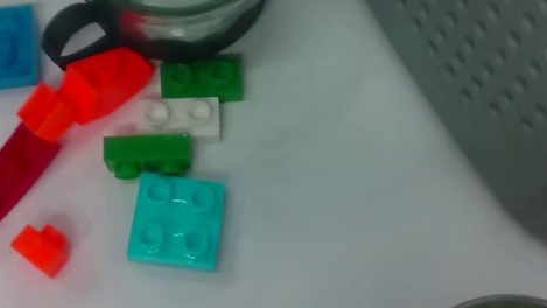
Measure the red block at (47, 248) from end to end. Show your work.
Actual size ≈ 1.8 cm
Edge pixels: (25, 230), (65, 263)
Size in the image = √((65 - 25)² + (263 - 230)²) = 52 px
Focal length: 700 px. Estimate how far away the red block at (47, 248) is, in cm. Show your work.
Depth = focal length × actual size / size in the image = 700 × 1.8 / 52 = 24.2 cm
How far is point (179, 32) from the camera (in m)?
0.252
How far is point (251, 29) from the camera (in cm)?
29.4
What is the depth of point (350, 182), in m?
0.270
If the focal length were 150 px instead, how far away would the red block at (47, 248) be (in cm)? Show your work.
Depth = focal length × actual size / size in the image = 150 × 1.8 / 52 = 5.2 cm
